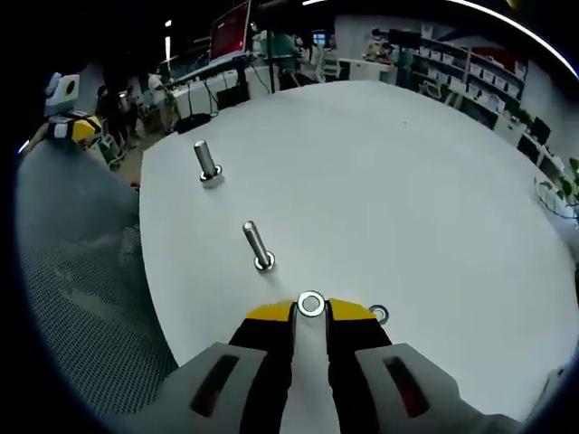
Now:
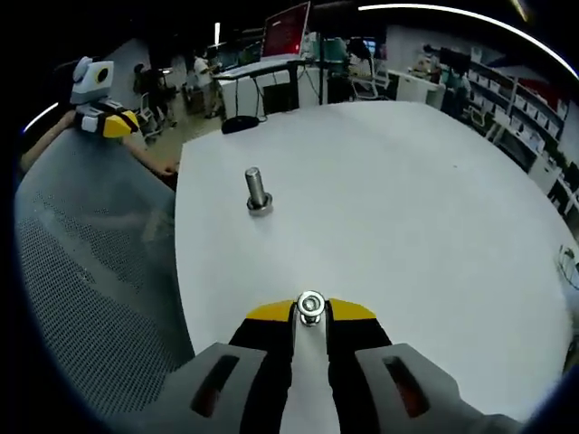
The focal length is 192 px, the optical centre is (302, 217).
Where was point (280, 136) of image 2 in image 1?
[231, 125]
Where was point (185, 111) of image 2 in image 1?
[144, 131]
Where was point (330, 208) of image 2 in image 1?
[280, 169]
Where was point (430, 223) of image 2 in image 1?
[384, 168]
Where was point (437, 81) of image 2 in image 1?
[389, 62]
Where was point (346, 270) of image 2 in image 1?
[301, 217]
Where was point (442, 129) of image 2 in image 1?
[392, 97]
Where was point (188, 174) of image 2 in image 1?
[149, 173]
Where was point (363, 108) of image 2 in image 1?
[310, 90]
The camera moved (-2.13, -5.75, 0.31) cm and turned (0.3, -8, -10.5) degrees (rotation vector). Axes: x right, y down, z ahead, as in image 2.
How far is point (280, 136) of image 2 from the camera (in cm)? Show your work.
Match in image 1: (231, 125)
Lens distortion: too large to triangulate
Depth ≈ 44.5 cm
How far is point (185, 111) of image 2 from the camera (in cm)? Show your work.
Match in image 1: (144, 131)
Lens distortion: too large to triangulate
Depth ≈ 373.4 cm
